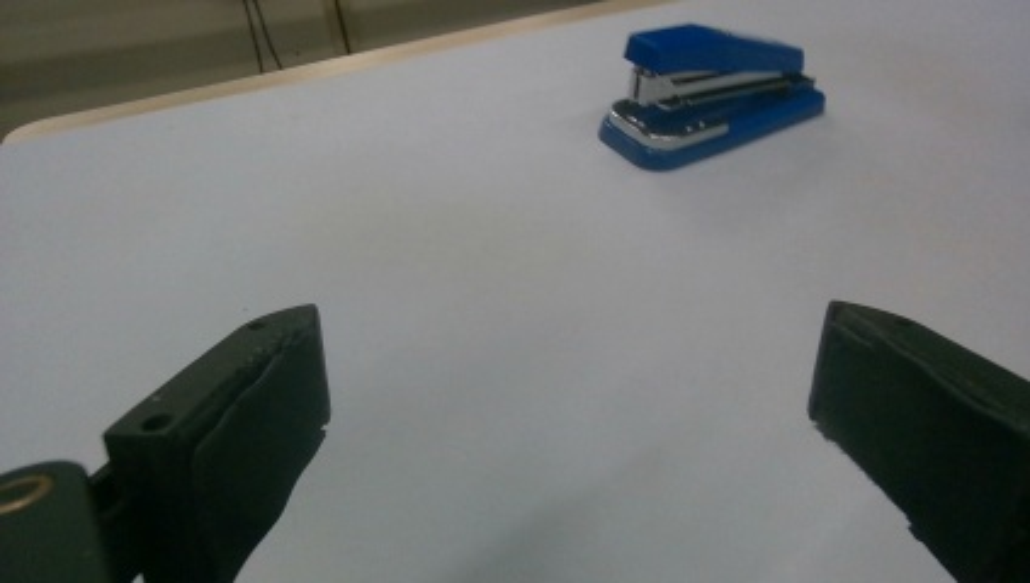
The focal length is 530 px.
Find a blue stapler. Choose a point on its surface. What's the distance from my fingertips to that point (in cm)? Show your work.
Where the fingertips would meet: pixel (560, 326), depth ≈ 11.4 cm
Blue stapler: pixel (720, 88), depth ≈ 28.2 cm
Ahead = object depth - fingertip depth = 28.2 - 11.4 = 16.8 cm
Right of the fingertips ≈ 10.0 cm
Down from the fingertips ≈ -11.7 cm
Total distance = √(ahead² + right² + down²) = √(16.8² + 10.0² + (-11.7)²) = 22.8 cm
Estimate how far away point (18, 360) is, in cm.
19.5
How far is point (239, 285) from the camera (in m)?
0.22
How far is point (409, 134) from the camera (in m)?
0.31
